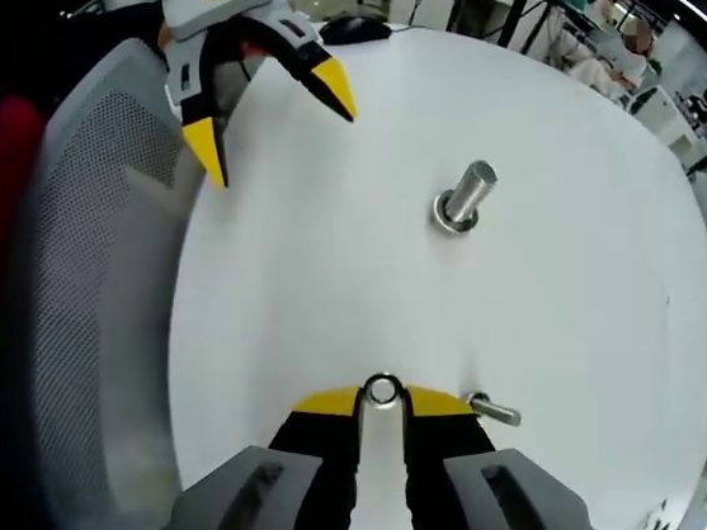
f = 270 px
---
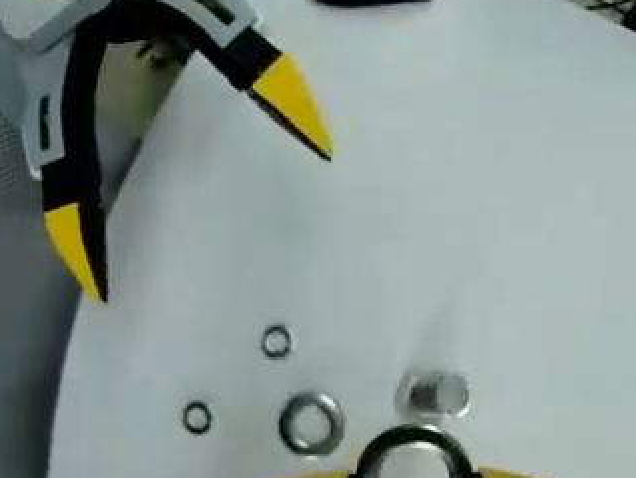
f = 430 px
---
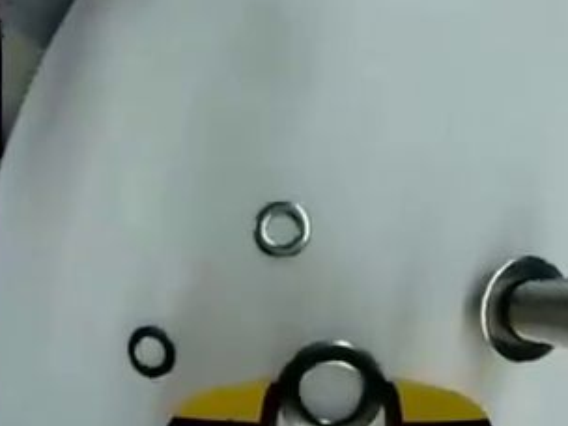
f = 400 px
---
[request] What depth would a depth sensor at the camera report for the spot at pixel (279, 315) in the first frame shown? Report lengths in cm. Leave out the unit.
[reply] 18.5
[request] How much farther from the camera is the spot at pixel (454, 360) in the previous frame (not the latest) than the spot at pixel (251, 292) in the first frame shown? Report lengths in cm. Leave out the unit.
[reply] 4.0
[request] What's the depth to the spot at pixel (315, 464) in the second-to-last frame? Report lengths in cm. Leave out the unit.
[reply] 21.3
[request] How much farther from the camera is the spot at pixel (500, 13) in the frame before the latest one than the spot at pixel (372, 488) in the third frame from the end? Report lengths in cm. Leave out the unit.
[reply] 18.9
